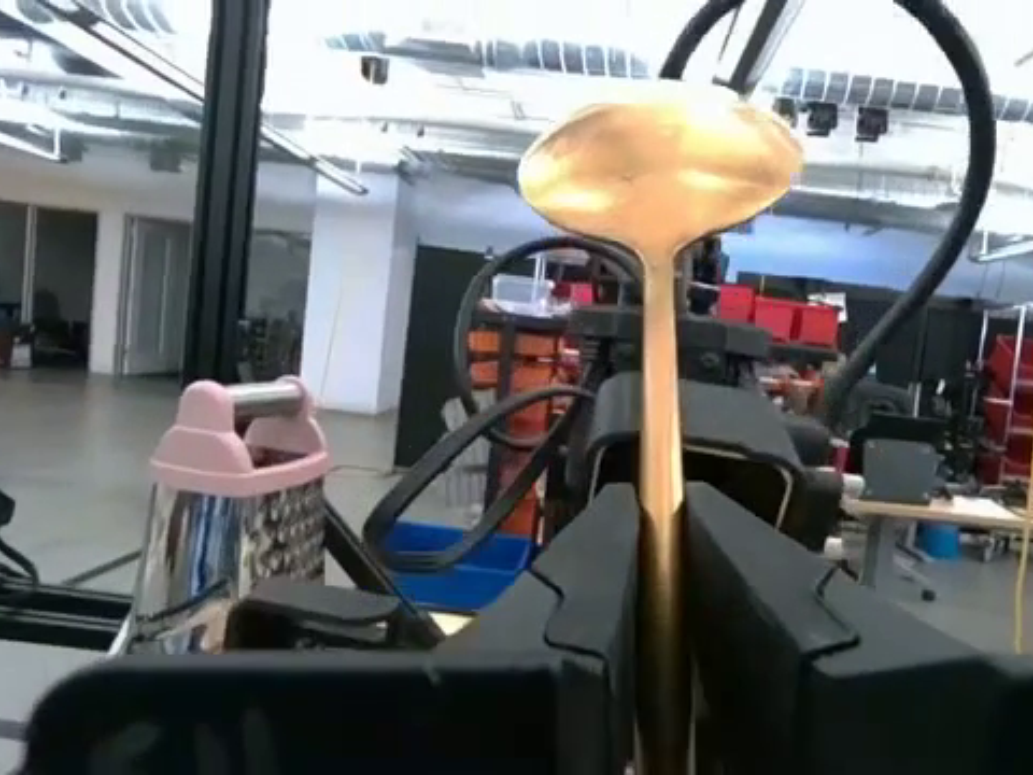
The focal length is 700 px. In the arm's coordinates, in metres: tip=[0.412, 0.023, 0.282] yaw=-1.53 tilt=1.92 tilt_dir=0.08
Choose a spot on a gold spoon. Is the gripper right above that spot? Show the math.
Gold spoon: pixel (661, 168)
Spot straight below the gripper: (653, 509)
Error right in the picture ≈ -0.004 m
Error up in the picture ≈ 0.010 m
Picture right, in the arm's axes = (cos(yaw), sin(yaw)) = (cos(-1.53), sin(-1.53)) = (0.041, -0.999)
Picture up, in the arm's axes = (-sin(yaw), cos(yaw)) = (0.999, 0.041)
Move = error right × picture right + error up × picture up = -0.004 × (0.041, -0.999) + 0.010 × (0.999, 0.041) = (0.010, 0.004) m
Goal = tip + move = (0.412, 0.023) + (0.010, 0.004) = (0.422, 0.027) m
Length of the move = √(0.010² + 0.004²) = 0.011 m
Lined up (within 0.02 m)? 0.011 < 0.02, so yes
